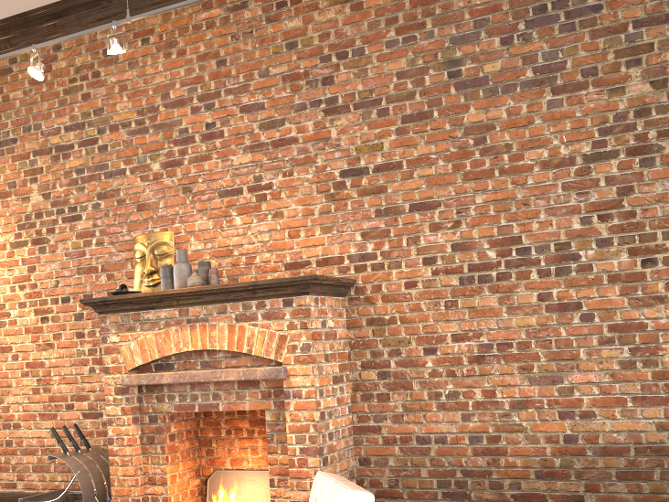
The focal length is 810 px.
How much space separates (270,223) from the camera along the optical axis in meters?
6.19

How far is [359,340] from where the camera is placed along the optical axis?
228 inches

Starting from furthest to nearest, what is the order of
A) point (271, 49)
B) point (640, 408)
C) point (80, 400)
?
point (80, 400)
point (271, 49)
point (640, 408)

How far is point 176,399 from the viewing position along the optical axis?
5.91 metres

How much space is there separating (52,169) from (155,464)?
283 cm

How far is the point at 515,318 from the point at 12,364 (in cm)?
458

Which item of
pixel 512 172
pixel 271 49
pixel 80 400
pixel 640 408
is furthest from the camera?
pixel 80 400

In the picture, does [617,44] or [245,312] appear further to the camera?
[245,312]

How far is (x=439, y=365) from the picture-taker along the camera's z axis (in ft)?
18.0

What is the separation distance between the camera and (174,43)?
6712mm

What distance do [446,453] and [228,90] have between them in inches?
126

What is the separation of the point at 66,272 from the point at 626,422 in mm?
4734

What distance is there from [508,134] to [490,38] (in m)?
0.65

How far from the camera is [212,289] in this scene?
5.60 metres

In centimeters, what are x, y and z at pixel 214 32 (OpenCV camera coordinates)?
(-92, -166, 655)

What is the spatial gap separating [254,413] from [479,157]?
98.3 inches

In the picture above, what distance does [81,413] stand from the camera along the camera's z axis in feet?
22.6

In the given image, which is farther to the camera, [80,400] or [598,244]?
[80,400]

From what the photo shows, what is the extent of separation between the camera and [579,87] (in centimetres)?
525

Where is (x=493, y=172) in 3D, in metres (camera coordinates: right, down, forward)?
(1.05, -0.51, 5.45)

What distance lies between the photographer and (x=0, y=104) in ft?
24.7

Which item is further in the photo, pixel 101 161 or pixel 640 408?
pixel 101 161

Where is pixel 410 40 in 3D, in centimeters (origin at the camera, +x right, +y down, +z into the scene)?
(53, -143, 580)
